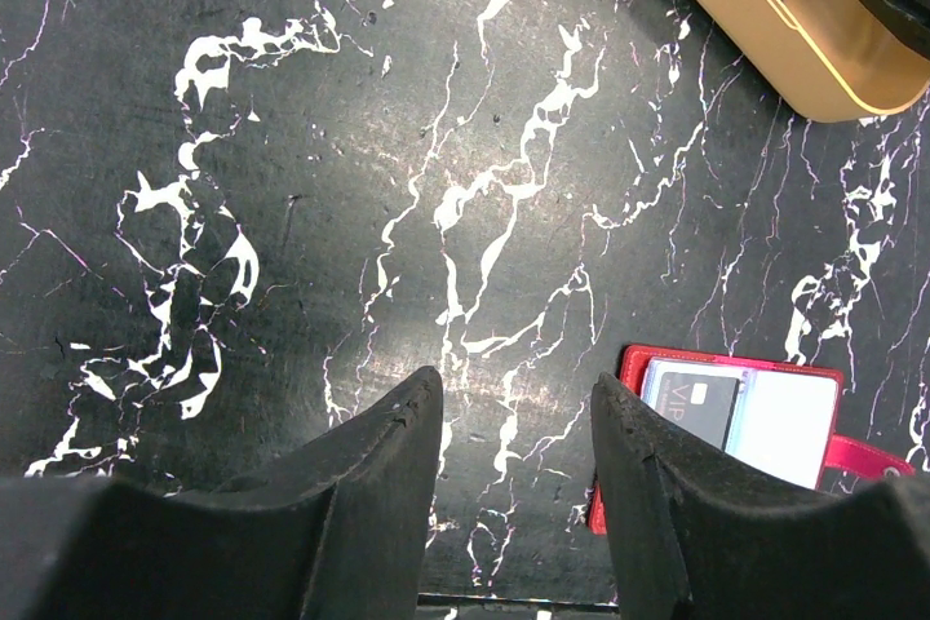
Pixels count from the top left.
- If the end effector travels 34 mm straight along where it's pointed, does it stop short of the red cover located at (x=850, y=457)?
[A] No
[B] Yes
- B
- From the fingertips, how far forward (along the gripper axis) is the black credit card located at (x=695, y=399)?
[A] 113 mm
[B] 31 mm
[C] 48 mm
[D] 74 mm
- D
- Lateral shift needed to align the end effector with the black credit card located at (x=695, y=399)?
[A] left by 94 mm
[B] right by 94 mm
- B
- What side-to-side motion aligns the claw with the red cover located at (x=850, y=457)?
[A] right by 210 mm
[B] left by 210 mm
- A
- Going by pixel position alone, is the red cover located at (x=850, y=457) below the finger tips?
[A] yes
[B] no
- A
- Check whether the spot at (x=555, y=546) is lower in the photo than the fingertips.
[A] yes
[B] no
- A
